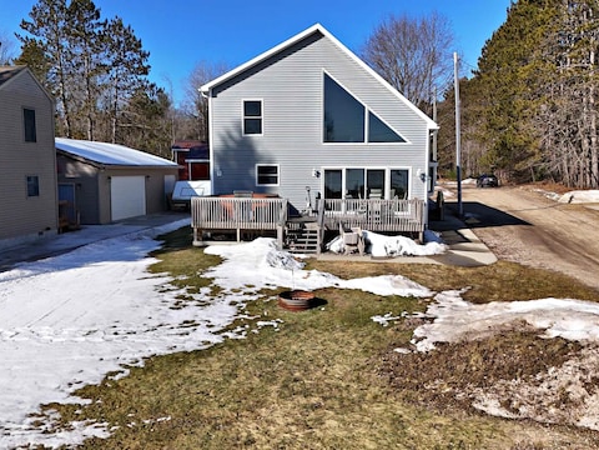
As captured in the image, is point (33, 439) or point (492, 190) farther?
point (492, 190)

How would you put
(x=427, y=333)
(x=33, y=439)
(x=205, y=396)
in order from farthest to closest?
(x=427, y=333) → (x=205, y=396) → (x=33, y=439)

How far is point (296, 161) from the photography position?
17965 millimetres

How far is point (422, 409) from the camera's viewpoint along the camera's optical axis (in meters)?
5.62

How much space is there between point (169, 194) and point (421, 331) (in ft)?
76.6

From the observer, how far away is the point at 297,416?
5527 mm

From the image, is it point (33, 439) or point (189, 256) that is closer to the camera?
point (33, 439)

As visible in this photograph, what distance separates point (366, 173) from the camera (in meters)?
17.7

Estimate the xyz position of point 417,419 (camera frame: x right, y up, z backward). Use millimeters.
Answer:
(1299, -2135, -5385)

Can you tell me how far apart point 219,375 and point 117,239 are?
12.8 meters

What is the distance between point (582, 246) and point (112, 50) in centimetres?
3542

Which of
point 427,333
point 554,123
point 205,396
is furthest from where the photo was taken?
point 554,123

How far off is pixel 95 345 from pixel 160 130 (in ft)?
133

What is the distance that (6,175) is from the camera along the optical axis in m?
16.7

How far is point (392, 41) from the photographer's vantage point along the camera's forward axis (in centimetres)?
4237

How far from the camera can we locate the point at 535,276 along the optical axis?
12.4m

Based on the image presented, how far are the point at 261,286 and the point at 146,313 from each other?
289cm

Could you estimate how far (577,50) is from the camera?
1281 inches

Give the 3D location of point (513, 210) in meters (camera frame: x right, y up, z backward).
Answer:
(11.89, 0.80, -27.01)

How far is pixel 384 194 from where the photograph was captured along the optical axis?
17.6 meters

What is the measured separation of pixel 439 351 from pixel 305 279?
538 cm

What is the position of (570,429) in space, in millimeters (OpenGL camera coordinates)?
(2819, -2118, -5033)

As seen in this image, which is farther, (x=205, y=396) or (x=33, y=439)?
(x=205, y=396)
